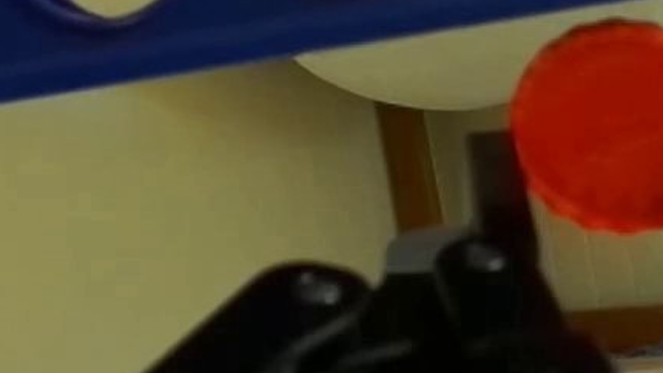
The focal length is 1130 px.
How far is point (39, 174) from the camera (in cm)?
156.0
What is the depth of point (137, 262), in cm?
166.6
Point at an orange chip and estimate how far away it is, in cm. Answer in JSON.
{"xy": [620, 114], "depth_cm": 15.4}
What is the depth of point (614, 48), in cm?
15.5
